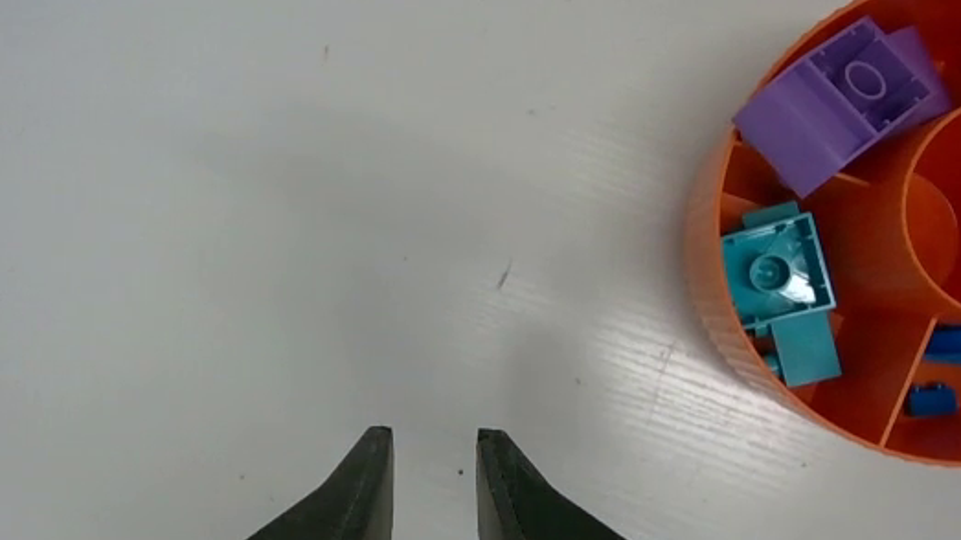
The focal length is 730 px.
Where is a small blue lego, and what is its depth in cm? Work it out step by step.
Position in the image: (774, 261)
Edge pixels: (760, 210), (805, 382)
Size in pixels = sqrt((805 - 760)**2 + (382 - 210)**2) = 178 px
Real size ~ 6.2 cm
Distance from the camera = focal length * real size / size in pixels = 730 * 6.2 / 178 = 25.4 cm
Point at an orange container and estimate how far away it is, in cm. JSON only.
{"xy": [888, 228], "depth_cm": 19.9}
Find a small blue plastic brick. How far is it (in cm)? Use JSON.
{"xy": [934, 399], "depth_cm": 26.0}
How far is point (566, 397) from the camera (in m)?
0.323
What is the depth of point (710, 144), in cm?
31.0
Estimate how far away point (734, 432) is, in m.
0.312
